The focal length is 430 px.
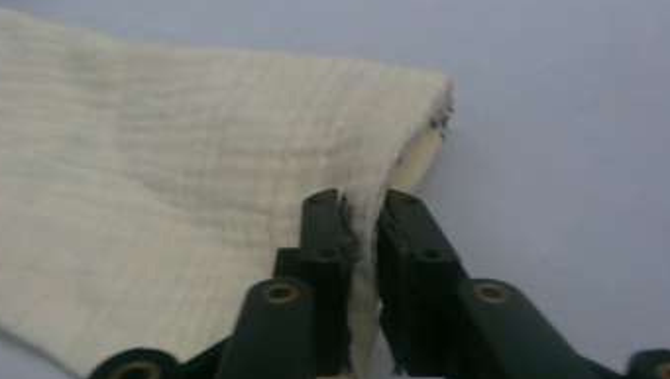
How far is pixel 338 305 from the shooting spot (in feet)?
0.256

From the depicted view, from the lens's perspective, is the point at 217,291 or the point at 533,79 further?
the point at 533,79

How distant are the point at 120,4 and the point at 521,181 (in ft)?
0.754

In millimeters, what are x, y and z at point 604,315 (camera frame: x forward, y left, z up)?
(132, -83, -39)

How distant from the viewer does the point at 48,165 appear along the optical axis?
0.575ft

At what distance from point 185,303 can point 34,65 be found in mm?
154

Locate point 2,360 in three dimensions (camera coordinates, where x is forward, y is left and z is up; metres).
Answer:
(0.128, 0.104, -0.054)

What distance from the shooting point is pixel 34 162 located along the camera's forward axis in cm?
17.7

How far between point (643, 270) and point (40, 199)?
221 mm

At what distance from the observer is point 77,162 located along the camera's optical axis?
17.5 centimetres

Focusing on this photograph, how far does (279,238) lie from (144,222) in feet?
0.187

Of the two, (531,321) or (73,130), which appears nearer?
(531,321)

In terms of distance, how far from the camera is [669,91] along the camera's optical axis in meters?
0.178

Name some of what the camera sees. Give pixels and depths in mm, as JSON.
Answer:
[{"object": "cloth", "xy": [132, 162], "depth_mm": 173}]

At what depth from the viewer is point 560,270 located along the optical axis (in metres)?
0.141

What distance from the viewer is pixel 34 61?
20.4cm

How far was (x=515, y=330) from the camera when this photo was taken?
0.205 feet
